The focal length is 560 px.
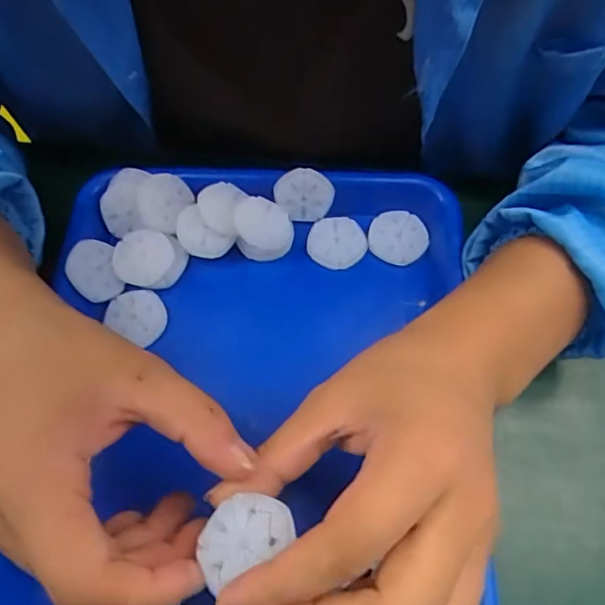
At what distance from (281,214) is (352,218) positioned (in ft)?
0.16

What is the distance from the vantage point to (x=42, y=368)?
0.730 feet

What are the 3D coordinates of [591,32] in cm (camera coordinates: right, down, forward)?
(13.1, -12.2, 25.2)

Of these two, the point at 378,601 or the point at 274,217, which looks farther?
the point at 274,217

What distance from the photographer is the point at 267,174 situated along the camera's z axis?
356mm

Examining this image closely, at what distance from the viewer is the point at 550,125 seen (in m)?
0.32

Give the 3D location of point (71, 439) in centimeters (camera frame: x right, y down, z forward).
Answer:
(-8.4, 5.0, 20.3)

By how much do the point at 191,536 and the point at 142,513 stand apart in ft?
0.14

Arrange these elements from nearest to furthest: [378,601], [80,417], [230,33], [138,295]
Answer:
[378,601]
[80,417]
[230,33]
[138,295]

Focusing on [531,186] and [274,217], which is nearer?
[531,186]

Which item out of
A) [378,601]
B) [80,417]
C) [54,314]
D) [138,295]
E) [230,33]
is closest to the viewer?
[378,601]

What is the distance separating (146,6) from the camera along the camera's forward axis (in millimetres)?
288

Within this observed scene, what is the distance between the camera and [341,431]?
225mm

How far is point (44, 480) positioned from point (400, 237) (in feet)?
0.83

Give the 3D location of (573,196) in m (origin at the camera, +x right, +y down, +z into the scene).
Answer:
(0.137, -0.054, 0.281)

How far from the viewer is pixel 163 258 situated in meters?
0.35

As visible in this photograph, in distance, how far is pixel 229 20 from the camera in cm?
29.8

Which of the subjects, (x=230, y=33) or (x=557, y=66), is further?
(x=230, y=33)

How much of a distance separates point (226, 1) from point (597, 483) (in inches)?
12.86

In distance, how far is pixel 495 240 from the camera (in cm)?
31.5

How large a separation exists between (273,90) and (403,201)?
0.350ft

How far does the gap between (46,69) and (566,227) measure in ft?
0.95

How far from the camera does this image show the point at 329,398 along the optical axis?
0.767ft
